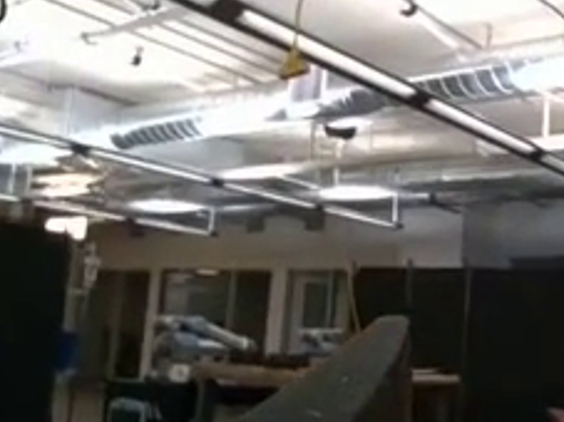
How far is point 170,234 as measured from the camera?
6592 mm

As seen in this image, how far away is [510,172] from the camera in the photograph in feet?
17.977

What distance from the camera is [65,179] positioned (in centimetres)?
685.1

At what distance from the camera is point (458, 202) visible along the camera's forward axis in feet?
19.235

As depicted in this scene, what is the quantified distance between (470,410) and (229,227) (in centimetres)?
267.3

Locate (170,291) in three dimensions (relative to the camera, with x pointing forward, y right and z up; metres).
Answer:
(6.366, -0.785, -0.602)

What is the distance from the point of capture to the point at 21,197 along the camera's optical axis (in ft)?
22.312

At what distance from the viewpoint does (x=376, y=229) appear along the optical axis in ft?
19.998

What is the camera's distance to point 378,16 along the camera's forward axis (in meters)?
4.858

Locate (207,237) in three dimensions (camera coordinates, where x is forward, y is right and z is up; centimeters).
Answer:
(649.0, -52.9, -20.1)

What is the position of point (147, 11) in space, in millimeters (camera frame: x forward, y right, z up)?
(4947, -729, 1145)

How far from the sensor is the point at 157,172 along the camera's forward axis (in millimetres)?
6563

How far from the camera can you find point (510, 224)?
5649 mm
